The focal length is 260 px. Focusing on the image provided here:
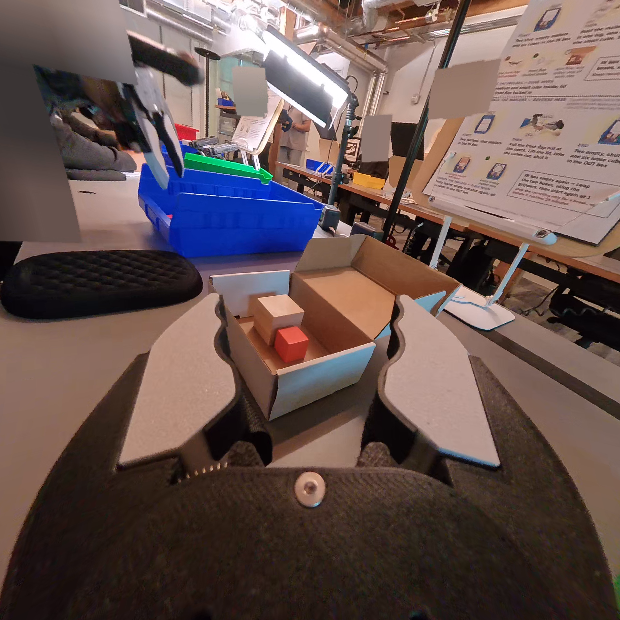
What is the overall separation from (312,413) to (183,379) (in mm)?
170

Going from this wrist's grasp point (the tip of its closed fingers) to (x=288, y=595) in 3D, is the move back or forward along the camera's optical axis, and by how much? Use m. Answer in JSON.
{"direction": "back", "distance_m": 0.107}

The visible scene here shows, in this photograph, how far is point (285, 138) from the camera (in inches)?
160.27

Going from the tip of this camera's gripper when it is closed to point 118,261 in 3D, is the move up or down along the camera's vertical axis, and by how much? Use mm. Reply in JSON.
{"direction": "up", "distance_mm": 53}

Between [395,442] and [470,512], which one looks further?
[395,442]

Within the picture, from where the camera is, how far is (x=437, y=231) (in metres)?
1.777

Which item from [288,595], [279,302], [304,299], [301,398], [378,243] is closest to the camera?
[288,595]

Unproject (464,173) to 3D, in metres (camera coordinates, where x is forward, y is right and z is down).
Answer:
(0.474, 0.282, -0.249)

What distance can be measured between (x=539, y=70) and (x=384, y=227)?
1.340 meters

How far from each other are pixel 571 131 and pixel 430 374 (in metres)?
0.523

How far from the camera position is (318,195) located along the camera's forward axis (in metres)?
3.833

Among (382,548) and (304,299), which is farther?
(304,299)

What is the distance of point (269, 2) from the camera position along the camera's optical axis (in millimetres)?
3873

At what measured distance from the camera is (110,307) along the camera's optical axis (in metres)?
0.274

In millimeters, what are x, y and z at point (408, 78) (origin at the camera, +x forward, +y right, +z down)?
(4688, 1772, -4164)

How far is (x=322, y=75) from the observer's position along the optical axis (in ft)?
2.445

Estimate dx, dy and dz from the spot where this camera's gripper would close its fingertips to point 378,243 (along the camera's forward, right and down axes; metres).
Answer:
(0.223, 0.097, -0.085)

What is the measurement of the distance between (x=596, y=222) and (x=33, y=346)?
0.646 m

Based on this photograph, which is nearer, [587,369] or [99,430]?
[99,430]

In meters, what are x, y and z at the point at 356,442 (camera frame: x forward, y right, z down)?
(0.213, 0.038, 0.108)

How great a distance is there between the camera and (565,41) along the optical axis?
0.386m

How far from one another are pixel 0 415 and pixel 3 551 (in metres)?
0.088

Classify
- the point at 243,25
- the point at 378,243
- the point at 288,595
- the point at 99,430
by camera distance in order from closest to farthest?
the point at 288,595 → the point at 99,430 → the point at 378,243 → the point at 243,25

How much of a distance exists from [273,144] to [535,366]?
14.799 feet

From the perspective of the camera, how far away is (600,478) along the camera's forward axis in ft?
0.774

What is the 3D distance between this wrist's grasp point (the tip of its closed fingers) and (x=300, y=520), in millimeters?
109

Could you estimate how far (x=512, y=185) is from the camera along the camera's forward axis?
0.417 meters
